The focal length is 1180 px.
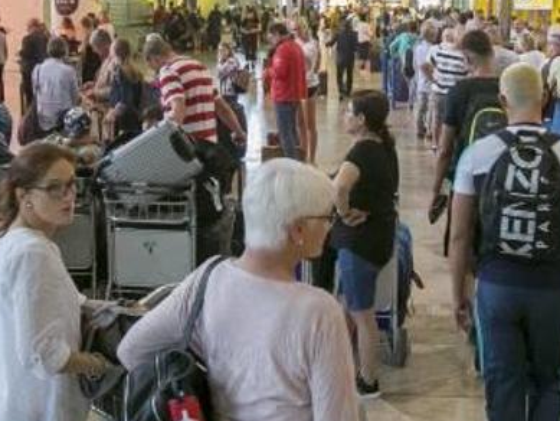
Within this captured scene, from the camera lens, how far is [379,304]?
6.21 m

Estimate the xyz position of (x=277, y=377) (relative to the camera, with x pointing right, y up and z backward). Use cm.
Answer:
(-1, -35, -249)

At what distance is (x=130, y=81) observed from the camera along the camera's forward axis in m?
10.1

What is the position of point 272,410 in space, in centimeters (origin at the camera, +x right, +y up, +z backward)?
(-1, -42, -252)

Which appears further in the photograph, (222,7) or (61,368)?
(222,7)

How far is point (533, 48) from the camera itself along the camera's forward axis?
13.5 metres

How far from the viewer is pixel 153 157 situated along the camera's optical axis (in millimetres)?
6413

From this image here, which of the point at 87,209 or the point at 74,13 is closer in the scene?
the point at 87,209

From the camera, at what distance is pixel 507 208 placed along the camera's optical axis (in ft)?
13.0

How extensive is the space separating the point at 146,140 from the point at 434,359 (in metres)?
1.97

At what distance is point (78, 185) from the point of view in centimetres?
673

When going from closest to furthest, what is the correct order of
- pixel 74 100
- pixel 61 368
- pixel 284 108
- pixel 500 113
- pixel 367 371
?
pixel 61 368
pixel 367 371
pixel 500 113
pixel 74 100
pixel 284 108

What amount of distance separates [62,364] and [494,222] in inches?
65.3

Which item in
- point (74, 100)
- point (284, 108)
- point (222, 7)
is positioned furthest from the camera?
point (222, 7)

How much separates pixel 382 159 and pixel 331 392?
3.02m

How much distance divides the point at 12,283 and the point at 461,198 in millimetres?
1771

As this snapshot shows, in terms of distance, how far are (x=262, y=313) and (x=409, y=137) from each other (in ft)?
46.7

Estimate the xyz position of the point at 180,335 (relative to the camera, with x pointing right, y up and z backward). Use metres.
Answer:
(-0.22, -0.27, -2.61)

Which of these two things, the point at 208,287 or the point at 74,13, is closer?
the point at 208,287

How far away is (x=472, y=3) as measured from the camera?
3031 centimetres

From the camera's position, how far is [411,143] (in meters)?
15.9

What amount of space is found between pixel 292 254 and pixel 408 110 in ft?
60.7

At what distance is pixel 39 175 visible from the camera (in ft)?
10.2
